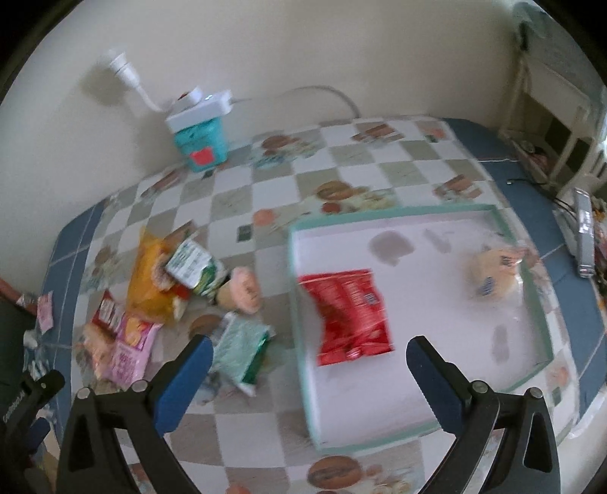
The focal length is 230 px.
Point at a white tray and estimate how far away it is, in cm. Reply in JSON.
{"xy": [367, 402], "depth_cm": 18.8}
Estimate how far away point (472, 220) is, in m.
0.265
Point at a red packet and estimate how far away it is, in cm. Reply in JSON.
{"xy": [348, 301], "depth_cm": 19.6}
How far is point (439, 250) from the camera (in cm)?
25.2
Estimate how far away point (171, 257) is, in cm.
21.6
